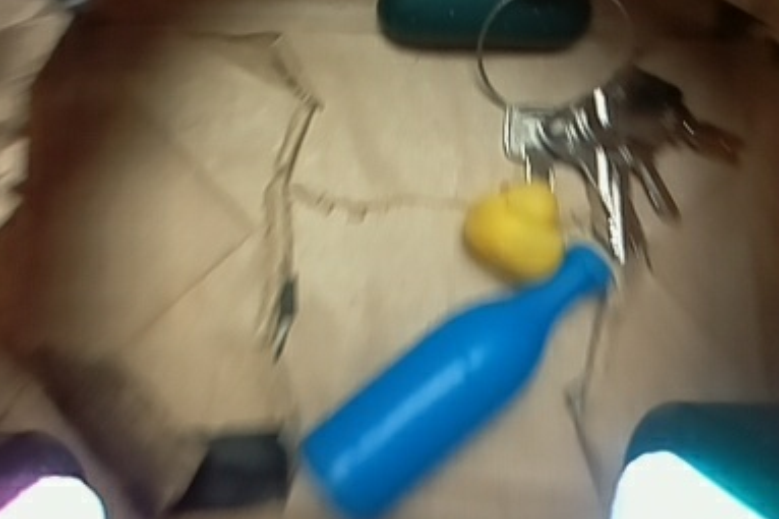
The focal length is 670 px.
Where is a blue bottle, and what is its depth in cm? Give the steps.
Location: (454, 379)
Edge pixels: (325, 494), (596, 248)
Apparent size = √((596 − 325)² + (494 − 248)²) = 366 px
Real size ≈ 11.6 cm
Distance from the camera = focal length × real size / apparent size = 670 × 11.6 / 366 = 21.2 cm
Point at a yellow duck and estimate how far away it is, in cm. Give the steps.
Location: (513, 224)
Edge pixels: (505, 188), (520, 281)
Apparent size = √((520 − 505)² + (281 − 188)²) = 94 px
Real size ≈ 3.0 cm
Distance from the camera = focal length × real size / apparent size = 670 × 3.0 / 94 = 21.4 cm
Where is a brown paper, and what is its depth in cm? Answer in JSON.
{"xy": [84, 210], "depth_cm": 24.0}
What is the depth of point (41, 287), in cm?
23.5
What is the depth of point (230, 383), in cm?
22.5
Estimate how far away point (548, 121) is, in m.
0.233
